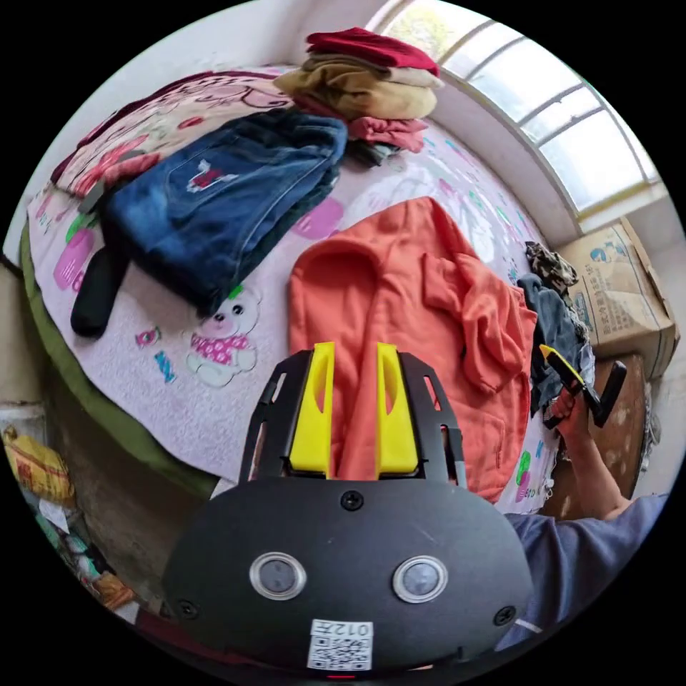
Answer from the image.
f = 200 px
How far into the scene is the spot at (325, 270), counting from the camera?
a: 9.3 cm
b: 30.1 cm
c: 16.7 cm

b: 30.1 cm

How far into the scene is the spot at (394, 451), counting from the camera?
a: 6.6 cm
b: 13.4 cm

a: 6.6 cm

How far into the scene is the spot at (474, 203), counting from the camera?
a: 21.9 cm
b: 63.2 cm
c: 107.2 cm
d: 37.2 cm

b: 63.2 cm

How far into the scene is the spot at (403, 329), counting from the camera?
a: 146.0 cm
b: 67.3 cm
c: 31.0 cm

c: 31.0 cm

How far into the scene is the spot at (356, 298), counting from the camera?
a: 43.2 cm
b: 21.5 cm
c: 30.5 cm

c: 30.5 cm

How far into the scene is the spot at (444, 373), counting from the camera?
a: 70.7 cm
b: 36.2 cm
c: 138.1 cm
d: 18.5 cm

b: 36.2 cm

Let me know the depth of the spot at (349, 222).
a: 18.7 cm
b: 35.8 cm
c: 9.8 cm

b: 35.8 cm

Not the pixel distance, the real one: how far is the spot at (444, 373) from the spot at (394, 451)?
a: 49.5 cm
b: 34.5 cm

b: 34.5 cm

